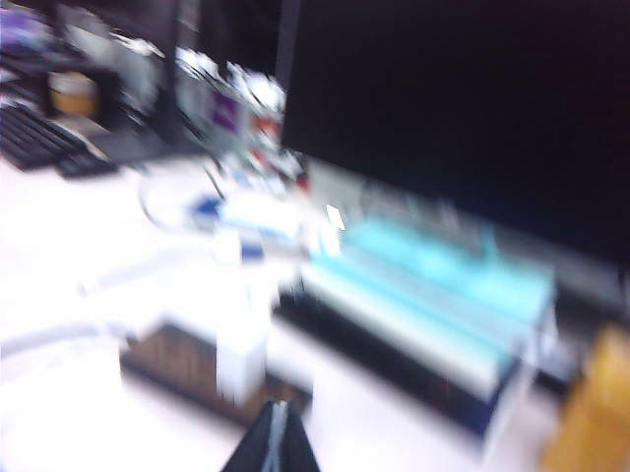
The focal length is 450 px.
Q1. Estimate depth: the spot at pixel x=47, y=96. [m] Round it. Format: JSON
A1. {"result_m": 1.13}

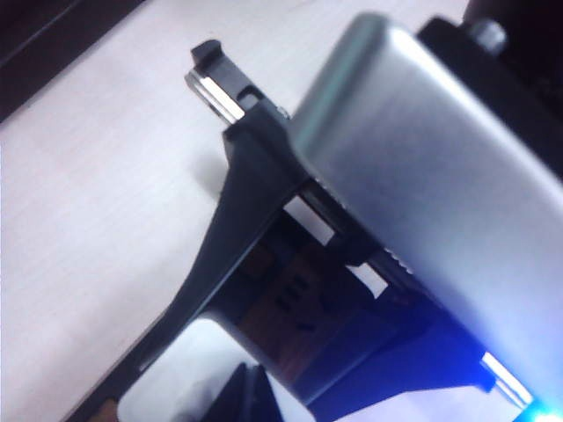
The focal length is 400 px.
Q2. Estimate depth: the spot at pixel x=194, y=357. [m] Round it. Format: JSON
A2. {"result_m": 0.09}

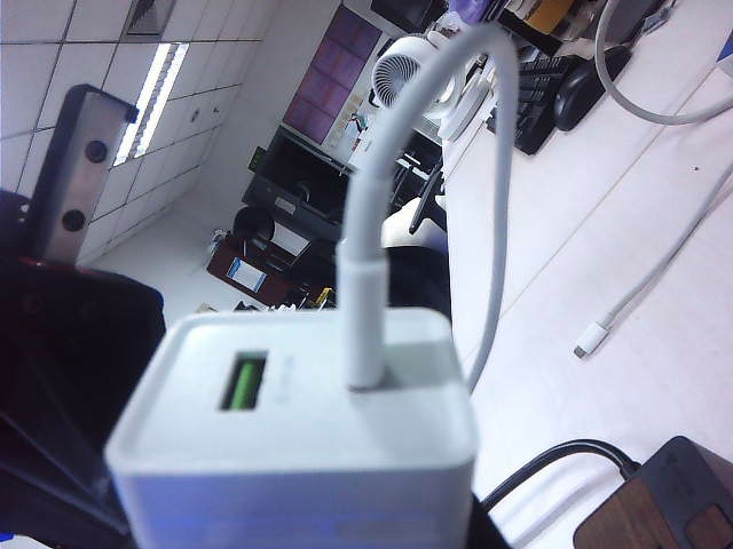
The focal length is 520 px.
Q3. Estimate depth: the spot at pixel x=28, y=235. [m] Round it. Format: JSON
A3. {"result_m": 0.14}

